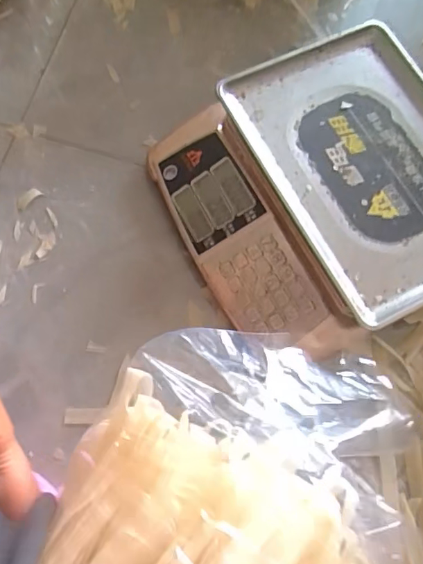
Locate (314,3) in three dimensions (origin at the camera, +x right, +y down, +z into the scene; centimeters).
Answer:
(14.9, -42.4, 78.5)

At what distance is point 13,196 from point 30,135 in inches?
3.86

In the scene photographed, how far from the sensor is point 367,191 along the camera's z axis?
60.5 centimetres

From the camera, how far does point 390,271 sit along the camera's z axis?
0.575 meters

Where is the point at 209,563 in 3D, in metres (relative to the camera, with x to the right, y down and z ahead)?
(-0.004, 0.172, 0.309)

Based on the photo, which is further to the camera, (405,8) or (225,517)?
(405,8)

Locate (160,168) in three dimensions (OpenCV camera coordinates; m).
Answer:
(-0.072, -0.150, 0.653)

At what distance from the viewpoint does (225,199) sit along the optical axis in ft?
2.059

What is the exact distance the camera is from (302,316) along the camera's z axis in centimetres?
58.8

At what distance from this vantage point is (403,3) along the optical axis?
0.821m

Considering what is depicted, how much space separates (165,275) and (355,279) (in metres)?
0.230

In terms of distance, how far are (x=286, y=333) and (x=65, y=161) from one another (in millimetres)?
376

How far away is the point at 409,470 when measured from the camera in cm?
61.0

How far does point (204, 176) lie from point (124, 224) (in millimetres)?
123

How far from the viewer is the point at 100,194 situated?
665 millimetres

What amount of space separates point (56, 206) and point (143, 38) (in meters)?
0.302

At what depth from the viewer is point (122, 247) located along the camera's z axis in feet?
2.131

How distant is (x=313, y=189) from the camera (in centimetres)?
60.0

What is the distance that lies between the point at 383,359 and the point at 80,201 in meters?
0.440
